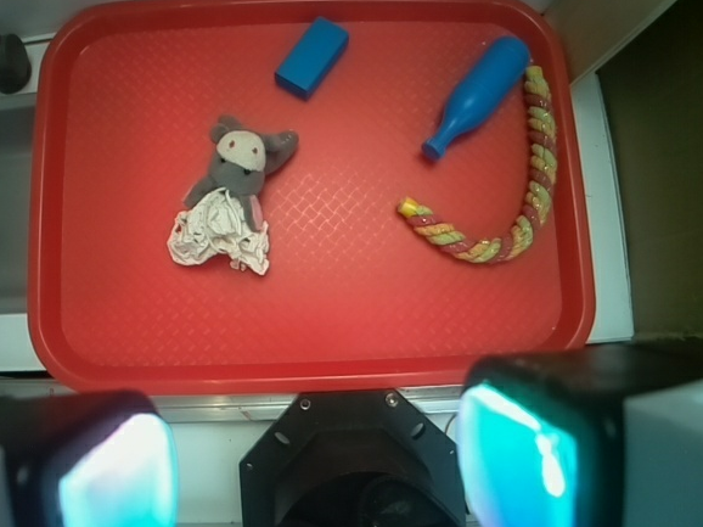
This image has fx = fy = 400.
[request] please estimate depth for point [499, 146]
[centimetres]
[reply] around 31.6 cm
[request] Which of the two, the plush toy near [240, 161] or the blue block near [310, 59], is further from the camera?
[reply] the blue block
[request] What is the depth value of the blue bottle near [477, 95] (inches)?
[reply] around 11.2 in
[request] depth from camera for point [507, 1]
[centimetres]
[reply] around 31.4 cm
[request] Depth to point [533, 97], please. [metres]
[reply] around 0.313 m
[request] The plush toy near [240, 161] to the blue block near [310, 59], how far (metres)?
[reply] around 0.107 m
